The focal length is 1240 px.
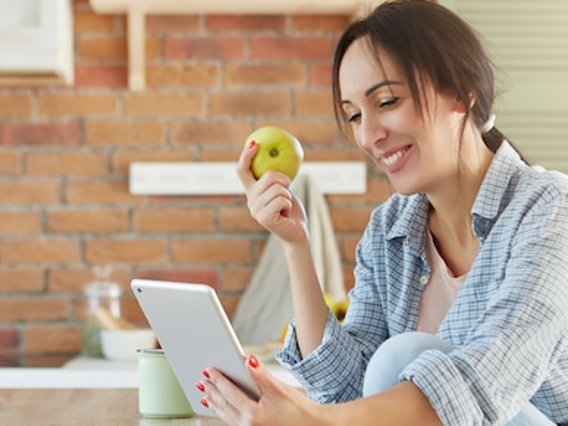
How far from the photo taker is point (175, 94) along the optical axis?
133 inches

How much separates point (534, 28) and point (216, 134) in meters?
0.90

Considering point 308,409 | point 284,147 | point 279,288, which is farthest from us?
point 279,288

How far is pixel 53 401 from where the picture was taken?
182cm

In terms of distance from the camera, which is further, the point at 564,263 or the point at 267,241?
the point at 267,241

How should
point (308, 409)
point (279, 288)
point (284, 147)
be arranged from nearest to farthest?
point (308, 409) < point (284, 147) < point (279, 288)

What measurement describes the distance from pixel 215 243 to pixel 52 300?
1.55 feet

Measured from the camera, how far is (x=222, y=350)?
4.68ft

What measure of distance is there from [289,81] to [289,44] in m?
0.10

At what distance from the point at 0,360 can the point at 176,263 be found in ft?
1.77

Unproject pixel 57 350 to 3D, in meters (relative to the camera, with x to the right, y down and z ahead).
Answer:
(-0.62, 0.38, 3.38)

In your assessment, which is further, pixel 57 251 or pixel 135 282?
pixel 57 251

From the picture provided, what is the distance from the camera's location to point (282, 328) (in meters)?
3.18

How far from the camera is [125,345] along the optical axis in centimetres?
308

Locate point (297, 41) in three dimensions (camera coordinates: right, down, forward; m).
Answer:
(0.04, -0.47, 3.41)

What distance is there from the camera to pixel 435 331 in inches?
75.6

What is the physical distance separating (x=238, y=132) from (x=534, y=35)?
2.76 ft

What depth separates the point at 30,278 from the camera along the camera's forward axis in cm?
337

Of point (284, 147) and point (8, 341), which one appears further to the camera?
point (8, 341)

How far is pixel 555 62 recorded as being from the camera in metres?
3.36

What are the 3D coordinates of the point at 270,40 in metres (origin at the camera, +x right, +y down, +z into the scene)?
(-0.04, -0.48, 3.41)

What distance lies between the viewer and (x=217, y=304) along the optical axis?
138 cm

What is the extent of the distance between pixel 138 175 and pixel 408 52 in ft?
5.57
